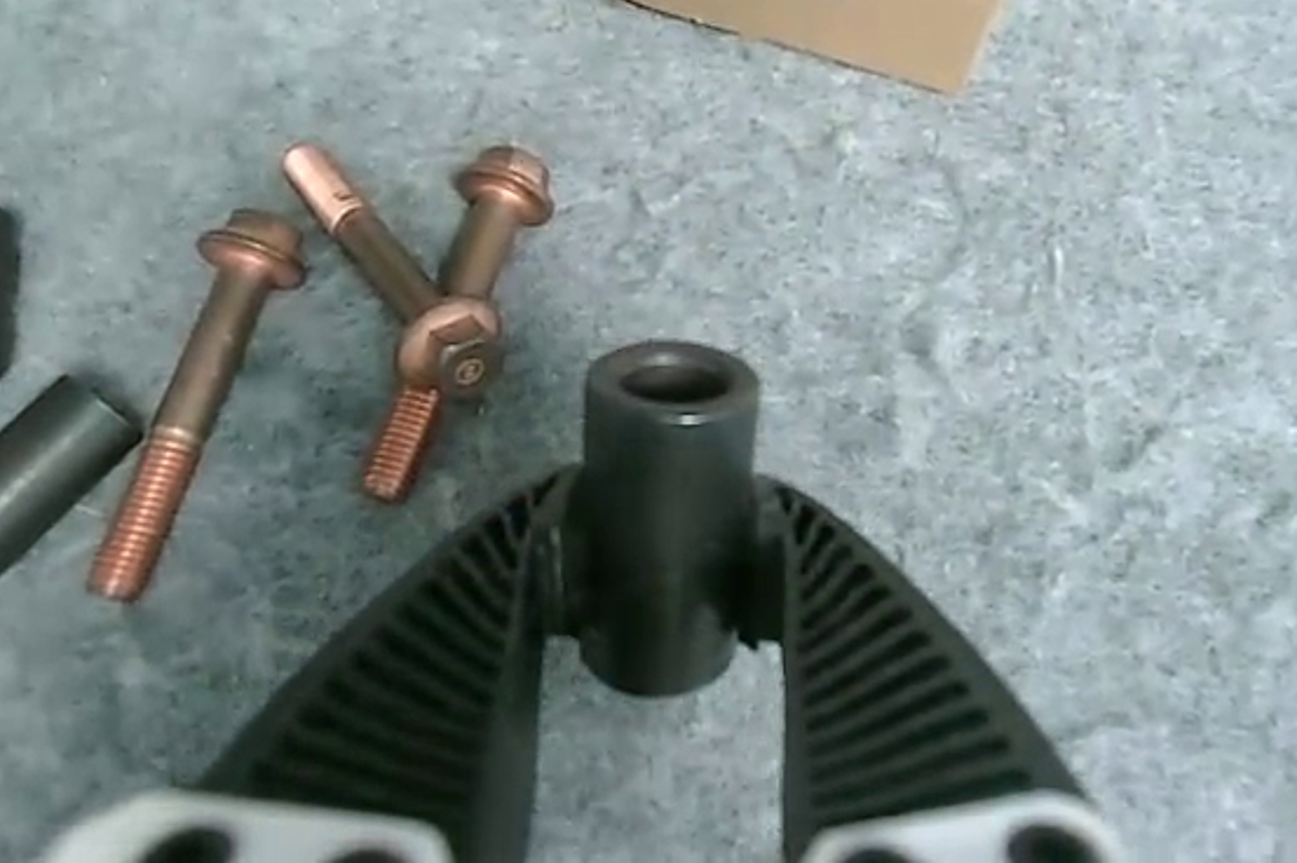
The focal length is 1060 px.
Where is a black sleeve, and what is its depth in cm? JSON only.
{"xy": [669, 427], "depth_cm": 11.1}
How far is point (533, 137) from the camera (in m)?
0.238
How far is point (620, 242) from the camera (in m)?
0.225
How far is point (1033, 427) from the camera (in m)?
0.207
